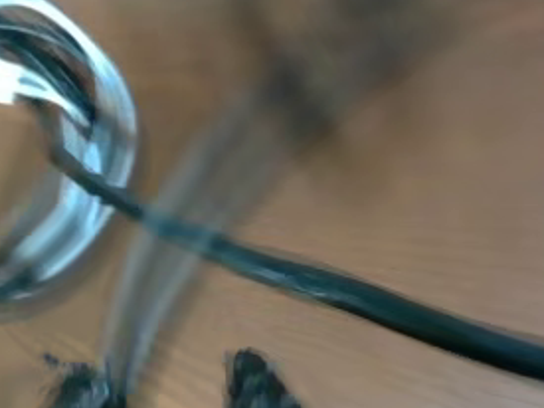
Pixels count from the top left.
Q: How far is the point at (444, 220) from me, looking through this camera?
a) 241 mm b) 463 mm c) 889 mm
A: a) 241 mm
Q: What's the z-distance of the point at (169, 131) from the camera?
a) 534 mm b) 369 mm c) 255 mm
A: b) 369 mm
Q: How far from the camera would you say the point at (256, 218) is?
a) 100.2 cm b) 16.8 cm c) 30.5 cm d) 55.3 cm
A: c) 30.5 cm
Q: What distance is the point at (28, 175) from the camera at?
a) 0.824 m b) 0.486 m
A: b) 0.486 m
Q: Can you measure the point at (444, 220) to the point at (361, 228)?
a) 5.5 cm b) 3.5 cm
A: b) 3.5 cm
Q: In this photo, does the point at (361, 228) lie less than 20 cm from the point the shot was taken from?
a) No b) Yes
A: a) No
